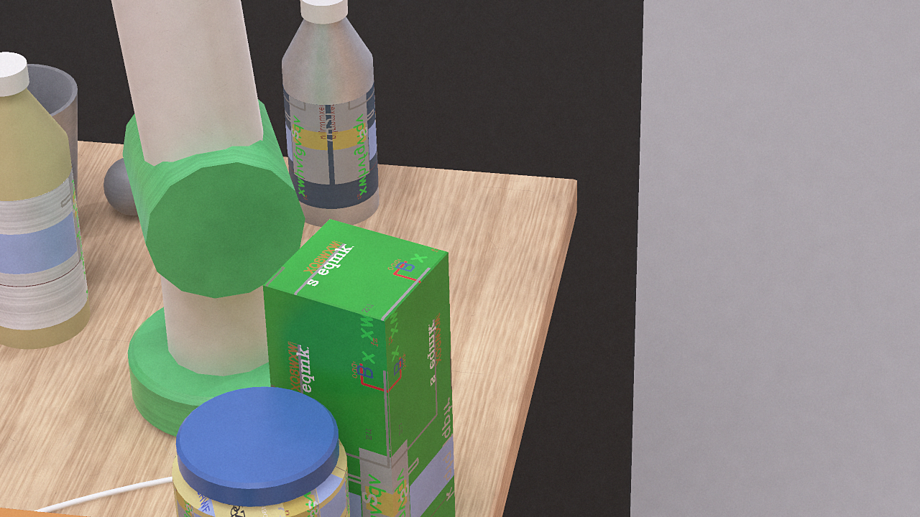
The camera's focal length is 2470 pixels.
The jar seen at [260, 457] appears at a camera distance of 3.9 ft.
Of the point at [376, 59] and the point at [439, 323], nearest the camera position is the point at [439, 323].
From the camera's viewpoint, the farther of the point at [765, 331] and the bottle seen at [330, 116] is the point at [765, 331].
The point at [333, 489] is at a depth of 4.0 ft.
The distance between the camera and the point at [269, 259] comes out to 4.6 ft.
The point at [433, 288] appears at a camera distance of 4.1 ft.
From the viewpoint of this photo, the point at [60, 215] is 4.9 ft away.
